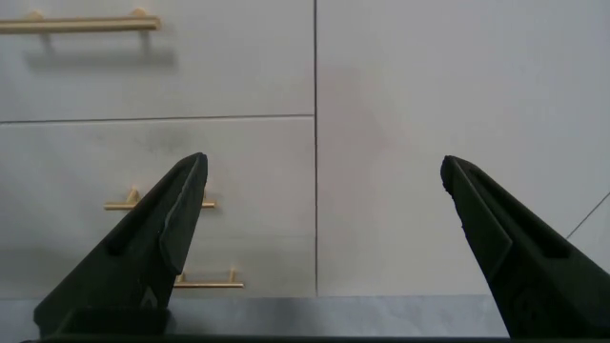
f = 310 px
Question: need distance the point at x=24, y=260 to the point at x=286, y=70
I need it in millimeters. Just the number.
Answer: 621

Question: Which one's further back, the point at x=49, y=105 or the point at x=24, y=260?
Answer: point at x=24, y=260

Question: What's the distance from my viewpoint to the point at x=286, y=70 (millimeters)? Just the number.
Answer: 293

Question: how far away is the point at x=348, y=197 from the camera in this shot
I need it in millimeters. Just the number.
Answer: 430

